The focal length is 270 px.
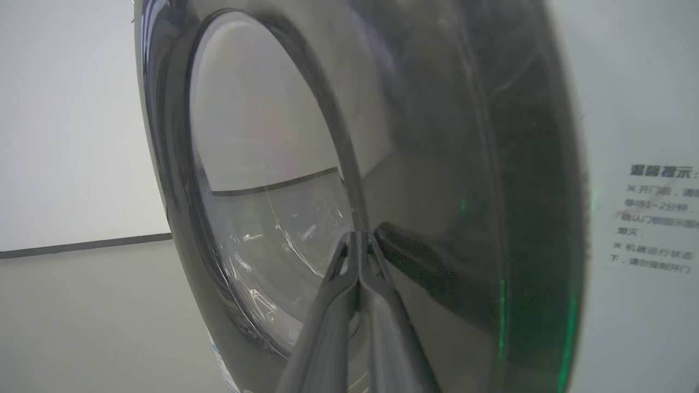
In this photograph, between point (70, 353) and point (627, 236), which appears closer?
point (627, 236)

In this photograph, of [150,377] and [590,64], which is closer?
[590,64]

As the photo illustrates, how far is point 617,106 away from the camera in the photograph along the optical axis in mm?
94

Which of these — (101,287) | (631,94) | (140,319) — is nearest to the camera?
(631,94)

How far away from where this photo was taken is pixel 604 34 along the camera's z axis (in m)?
0.09

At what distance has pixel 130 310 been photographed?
85.5 centimetres

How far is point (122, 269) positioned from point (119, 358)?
0.58 metres

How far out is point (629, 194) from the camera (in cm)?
9.7

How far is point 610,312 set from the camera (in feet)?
0.36

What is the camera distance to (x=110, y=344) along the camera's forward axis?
0.71 meters

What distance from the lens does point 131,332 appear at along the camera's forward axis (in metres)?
0.75

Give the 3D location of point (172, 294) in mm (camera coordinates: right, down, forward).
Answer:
(-624, 346, 931)

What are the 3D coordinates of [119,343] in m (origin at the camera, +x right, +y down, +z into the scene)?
(-0.639, 0.408, 0.712)

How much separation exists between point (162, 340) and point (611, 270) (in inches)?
36.99

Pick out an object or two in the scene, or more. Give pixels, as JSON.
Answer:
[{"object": "door", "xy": [437, 164]}]

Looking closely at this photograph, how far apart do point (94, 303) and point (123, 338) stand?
0.935 ft

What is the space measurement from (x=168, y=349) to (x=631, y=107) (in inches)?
36.70

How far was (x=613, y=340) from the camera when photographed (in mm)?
110
